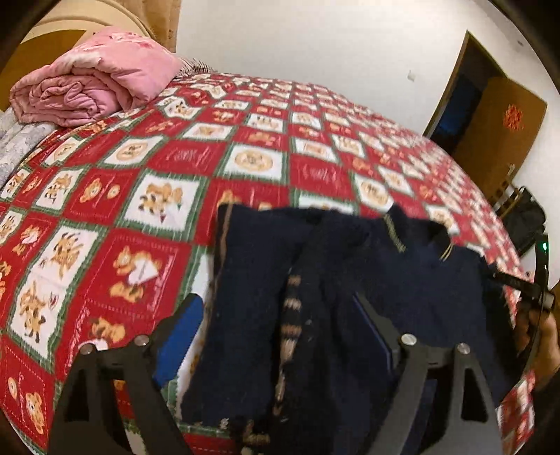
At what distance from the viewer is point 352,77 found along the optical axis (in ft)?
4.39

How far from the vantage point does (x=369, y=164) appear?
0.39 meters

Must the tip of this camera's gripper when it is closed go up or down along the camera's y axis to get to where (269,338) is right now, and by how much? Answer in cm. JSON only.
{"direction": "down", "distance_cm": 2.9}

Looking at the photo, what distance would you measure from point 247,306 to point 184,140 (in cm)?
27.6

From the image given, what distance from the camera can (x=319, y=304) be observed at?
0.483 feet

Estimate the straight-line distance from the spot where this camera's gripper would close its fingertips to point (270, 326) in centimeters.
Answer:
2.2

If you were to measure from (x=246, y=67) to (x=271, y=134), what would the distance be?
1.47 m

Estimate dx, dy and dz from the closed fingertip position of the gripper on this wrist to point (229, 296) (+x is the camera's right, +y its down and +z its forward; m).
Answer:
(-0.028, 0.003, 0.005)

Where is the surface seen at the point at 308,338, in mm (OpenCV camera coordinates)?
(22, 64, 126)

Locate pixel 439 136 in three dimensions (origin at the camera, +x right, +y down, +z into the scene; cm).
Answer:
(309.0, -191.9, 276.8)

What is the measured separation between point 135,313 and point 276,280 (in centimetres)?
11.2

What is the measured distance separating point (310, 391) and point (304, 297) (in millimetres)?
66

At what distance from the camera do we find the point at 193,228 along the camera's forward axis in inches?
7.73

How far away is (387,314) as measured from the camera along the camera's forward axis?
0.514 ft

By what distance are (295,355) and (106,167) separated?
1.027 ft

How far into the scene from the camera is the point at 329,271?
173 mm

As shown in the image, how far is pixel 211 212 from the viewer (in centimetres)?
21.2

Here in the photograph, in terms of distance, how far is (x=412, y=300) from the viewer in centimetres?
17.1

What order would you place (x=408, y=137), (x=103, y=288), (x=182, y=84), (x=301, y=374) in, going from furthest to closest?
(x=408, y=137)
(x=182, y=84)
(x=103, y=288)
(x=301, y=374)

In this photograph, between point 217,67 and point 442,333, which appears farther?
point 217,67

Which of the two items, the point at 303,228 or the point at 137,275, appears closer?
the point at 137,275

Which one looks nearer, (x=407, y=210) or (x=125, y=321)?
(x=125, y=321)

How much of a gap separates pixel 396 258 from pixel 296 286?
0.13 meters

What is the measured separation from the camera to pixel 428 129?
1.65m

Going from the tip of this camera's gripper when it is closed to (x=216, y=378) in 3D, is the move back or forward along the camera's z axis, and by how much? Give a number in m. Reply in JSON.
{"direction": "back", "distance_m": 0.031}

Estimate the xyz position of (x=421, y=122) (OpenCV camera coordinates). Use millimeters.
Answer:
(1531, -1215, 1586)

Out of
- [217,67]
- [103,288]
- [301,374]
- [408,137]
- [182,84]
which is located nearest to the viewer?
[301,374]
